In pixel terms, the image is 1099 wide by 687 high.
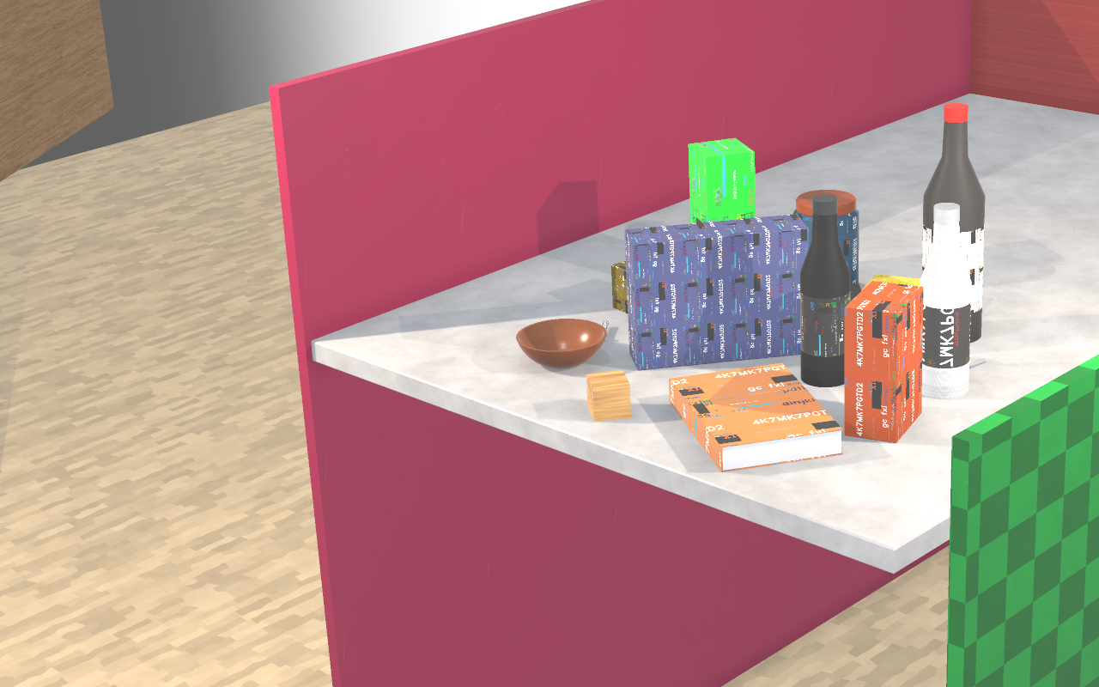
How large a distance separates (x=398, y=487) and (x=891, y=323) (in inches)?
35.21

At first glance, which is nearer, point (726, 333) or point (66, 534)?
point (726, 333)

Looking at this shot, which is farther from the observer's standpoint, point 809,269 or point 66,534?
point 66,534

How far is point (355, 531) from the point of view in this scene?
2.83 meters

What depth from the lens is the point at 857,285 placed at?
266.7cm

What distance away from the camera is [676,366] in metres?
2.54

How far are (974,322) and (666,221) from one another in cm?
65.9

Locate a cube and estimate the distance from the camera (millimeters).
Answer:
(608,395), 2383 millimeters

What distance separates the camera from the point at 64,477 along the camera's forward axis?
4515mm

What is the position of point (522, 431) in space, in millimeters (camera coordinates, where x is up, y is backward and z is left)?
(-106, -2428, 33)

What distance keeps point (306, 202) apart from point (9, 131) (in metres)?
4.46

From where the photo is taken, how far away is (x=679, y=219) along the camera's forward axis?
308.8 cm

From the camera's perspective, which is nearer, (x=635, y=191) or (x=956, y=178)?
(x=956, y=178)

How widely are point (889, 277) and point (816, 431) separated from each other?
0.52 meters

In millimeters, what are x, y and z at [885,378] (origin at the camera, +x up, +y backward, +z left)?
(-39, -2268, -377)

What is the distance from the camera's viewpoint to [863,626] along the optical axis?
3.71m

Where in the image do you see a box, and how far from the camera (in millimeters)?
[714,291], 2507 millimeters

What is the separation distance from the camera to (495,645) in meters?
3.10

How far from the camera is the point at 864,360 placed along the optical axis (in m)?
2.27
